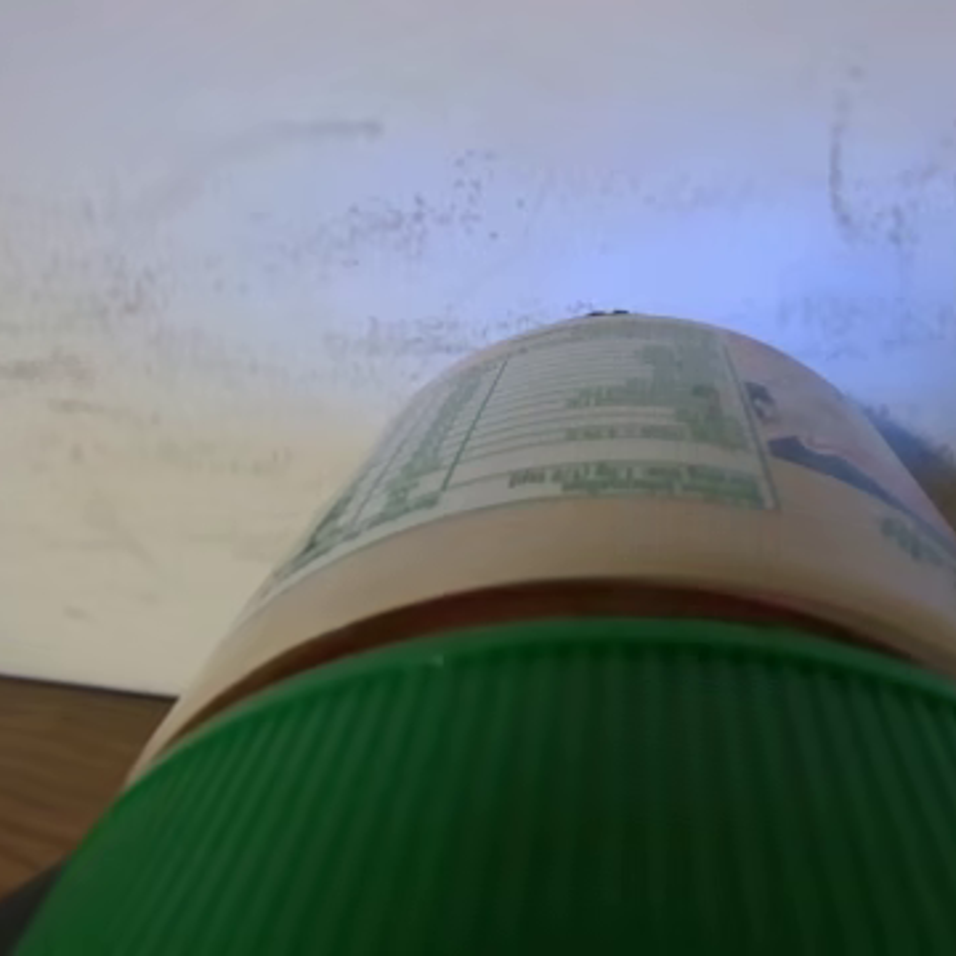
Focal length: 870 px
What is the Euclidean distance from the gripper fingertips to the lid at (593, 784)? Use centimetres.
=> around 4.6 centimetres
